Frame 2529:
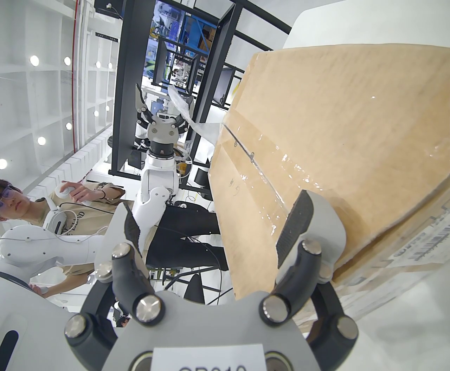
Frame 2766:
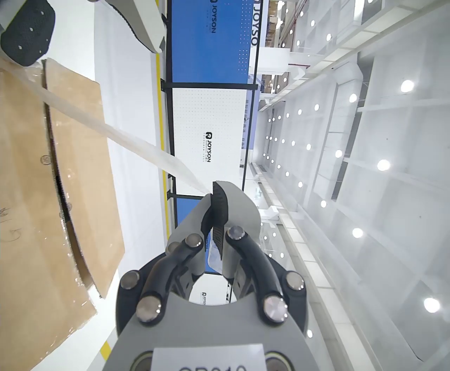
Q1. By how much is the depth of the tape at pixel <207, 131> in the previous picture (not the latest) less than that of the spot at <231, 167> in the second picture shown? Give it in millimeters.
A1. 2049

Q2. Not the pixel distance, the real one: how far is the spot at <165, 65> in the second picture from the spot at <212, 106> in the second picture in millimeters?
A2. 751

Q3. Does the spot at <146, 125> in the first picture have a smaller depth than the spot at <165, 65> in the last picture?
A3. Yes.

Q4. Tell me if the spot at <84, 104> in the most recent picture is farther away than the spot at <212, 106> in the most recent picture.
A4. No.

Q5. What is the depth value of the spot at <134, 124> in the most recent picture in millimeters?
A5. 1632

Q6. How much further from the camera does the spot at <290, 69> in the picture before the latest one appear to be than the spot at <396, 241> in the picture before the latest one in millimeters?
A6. 94

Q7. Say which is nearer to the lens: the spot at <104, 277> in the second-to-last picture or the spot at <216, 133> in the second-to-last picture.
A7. spot at <104, 277> in the second-to-last picture

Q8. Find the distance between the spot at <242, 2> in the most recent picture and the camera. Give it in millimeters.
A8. 1707

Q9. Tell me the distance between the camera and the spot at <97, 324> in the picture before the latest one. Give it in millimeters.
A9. 65

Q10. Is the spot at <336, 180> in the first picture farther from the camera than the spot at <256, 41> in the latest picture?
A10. No.

